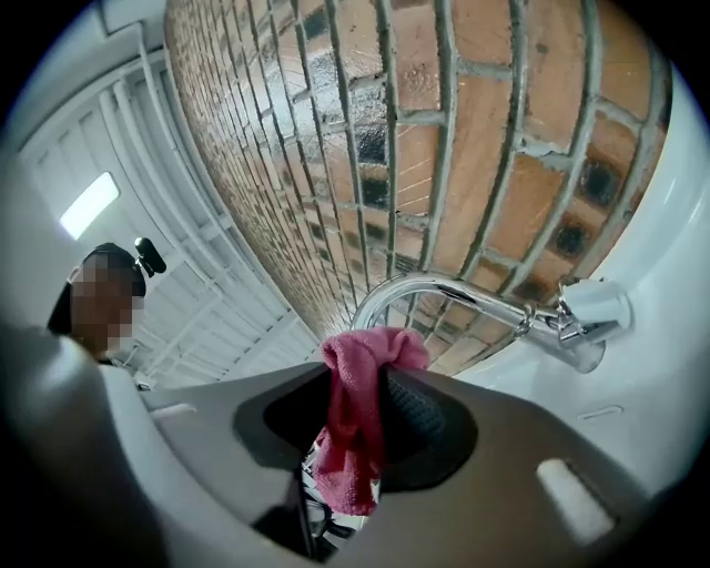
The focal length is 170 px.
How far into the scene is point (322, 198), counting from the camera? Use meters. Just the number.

0.305

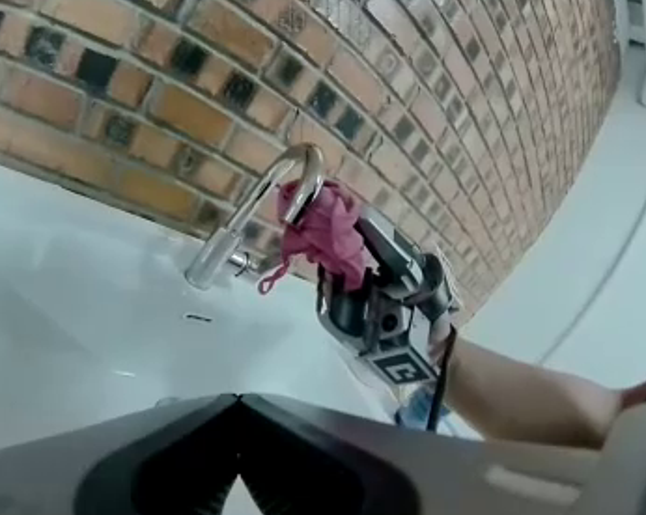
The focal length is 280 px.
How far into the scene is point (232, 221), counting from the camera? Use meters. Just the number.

0.367

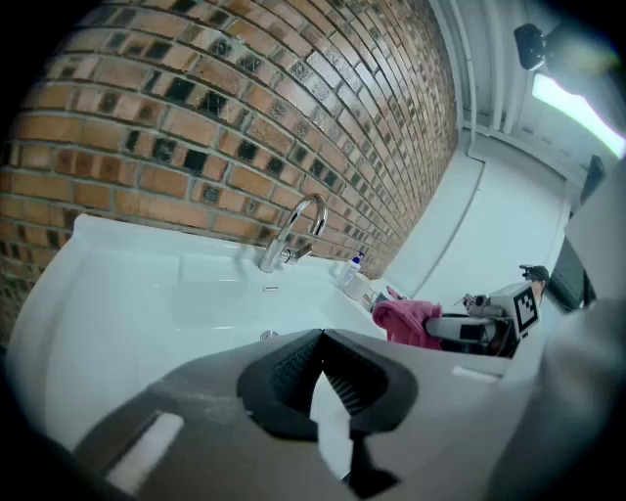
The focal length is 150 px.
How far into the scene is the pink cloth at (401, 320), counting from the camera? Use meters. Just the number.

0.195

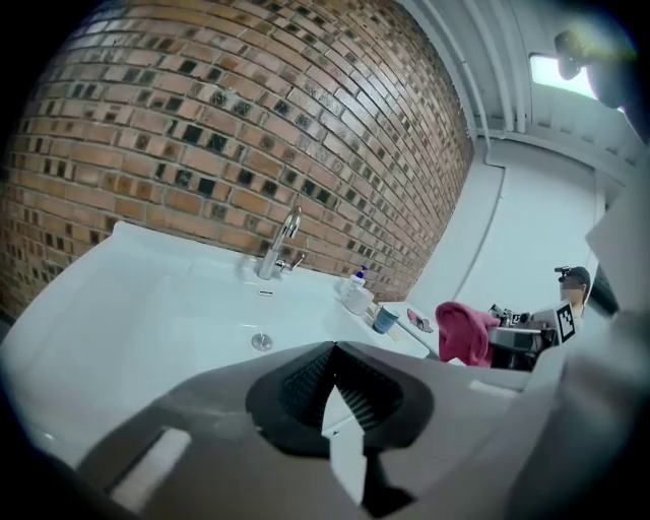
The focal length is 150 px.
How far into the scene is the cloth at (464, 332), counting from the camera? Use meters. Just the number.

0.166

